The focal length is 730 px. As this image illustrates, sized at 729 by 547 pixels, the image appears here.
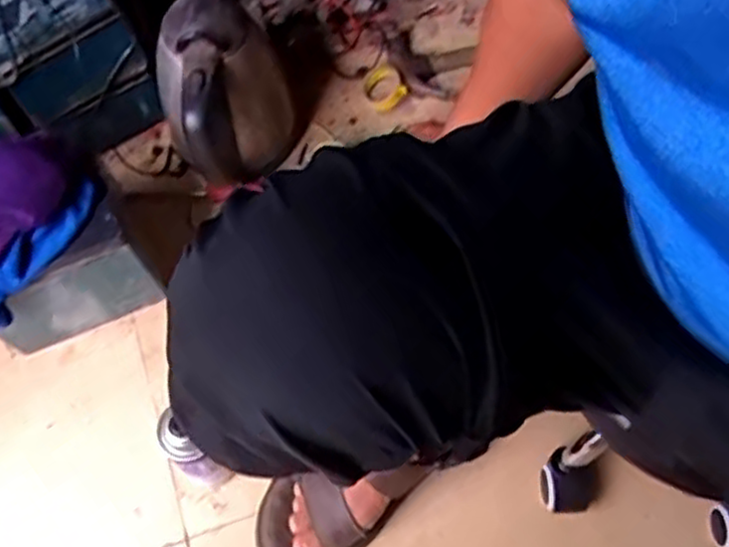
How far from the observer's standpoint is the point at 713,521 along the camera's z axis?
744 mm

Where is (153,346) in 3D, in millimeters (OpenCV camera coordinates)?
(-247, 85, 850)

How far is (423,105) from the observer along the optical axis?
3.241 ft

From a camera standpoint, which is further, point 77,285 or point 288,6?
point 288,6

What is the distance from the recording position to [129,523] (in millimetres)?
773

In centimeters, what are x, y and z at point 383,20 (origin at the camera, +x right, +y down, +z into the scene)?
(2.7, -36.7, 105.3)

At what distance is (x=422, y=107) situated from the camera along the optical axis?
3.240ft

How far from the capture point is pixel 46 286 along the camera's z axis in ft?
2.452

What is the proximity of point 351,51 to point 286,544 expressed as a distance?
0.659 meters

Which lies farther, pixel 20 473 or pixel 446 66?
pixel 446 66

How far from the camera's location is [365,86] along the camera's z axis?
98.8cm

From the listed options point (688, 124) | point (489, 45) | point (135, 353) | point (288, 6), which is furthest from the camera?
point (288, 6)

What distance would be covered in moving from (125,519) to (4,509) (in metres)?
0.133

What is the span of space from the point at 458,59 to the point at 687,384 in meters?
0.724

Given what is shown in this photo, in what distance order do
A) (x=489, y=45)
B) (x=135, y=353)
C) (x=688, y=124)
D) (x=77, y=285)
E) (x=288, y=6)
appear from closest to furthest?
1. (x=688, y=124)
2. (x=489, y=45)
3. (x=77, y=285)
4. (x=135, y=353)
5. (x=288, y=6)

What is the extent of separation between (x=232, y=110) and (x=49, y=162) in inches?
8.12

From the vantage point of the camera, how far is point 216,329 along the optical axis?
0.308 m

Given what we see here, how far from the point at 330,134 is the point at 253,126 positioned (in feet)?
0.504

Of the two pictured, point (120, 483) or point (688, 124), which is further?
point (120, 483)

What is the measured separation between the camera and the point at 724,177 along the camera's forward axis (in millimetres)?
281

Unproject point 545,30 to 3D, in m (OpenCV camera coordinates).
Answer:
(0.139, -0.186, 0.557)

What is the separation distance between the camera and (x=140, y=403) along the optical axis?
0.833 meters

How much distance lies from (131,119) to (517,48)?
0.558 meters
